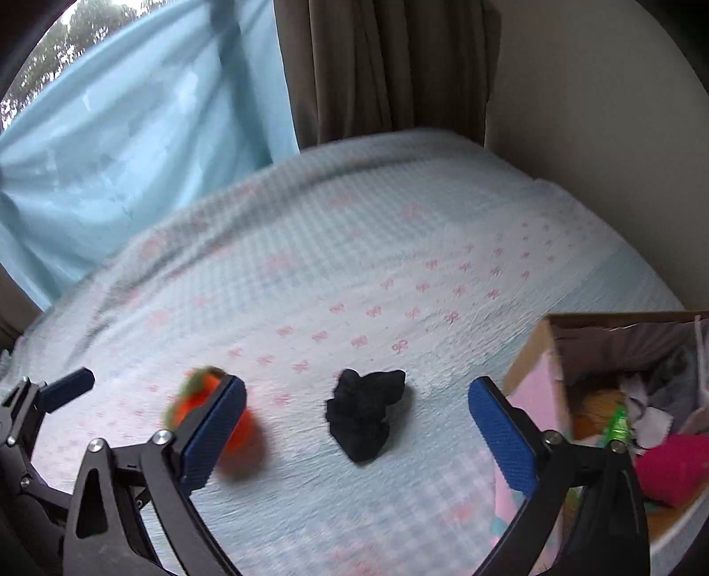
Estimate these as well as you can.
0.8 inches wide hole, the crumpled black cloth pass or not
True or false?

False

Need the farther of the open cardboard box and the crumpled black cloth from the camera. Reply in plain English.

Comparing the open cardboard box with the crumpled black cloth, the object at greater depth is the crumpled black cloth.

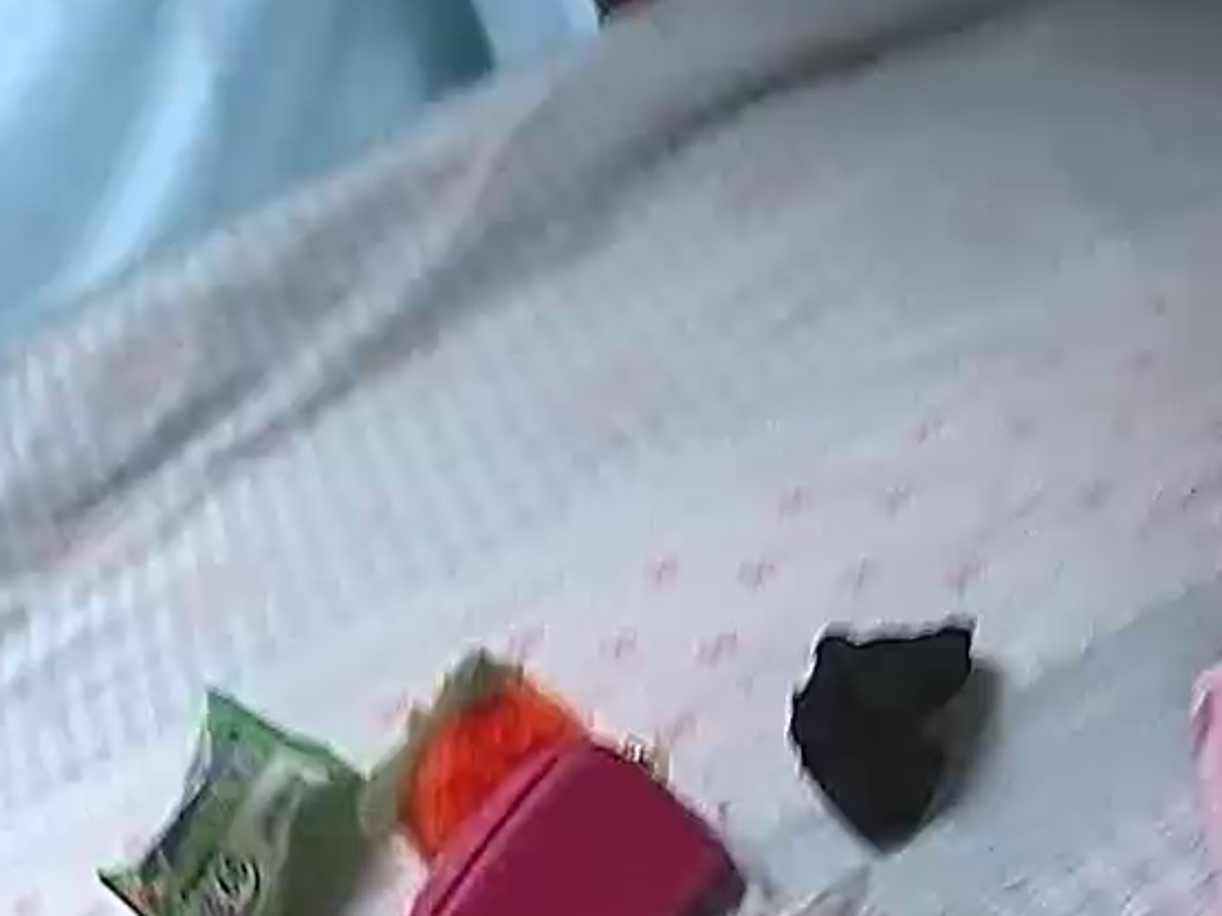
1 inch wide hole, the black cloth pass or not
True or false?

False

